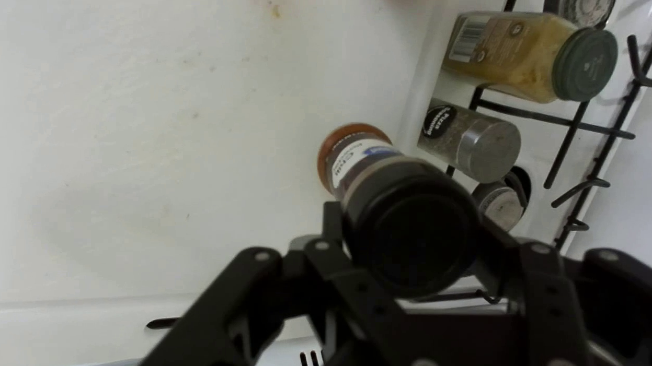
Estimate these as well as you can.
Distance between pixel (93, 226) and the point near (356, 161) please
(Unit: cm) Answer: Estimated: 16.4 cm.
distance camera the dark green lid near (586, 65)
(Unit: cm) Answer: About 22.9 cm.
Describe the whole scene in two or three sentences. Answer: A black gripper reaches in from the bottom of the view, with a dark-lidded jar in front of it over a white surface that has a few faint stains. To the right, several spice jars lie or stand in a black wire rack.
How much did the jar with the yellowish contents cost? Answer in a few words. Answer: Can't tell from the photo.
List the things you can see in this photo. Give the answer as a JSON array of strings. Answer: ["black gripper", "dark-lidded jar with a white label", "jar with yellowish contents", "other small spice jars", "black wire rack", "white surface"]
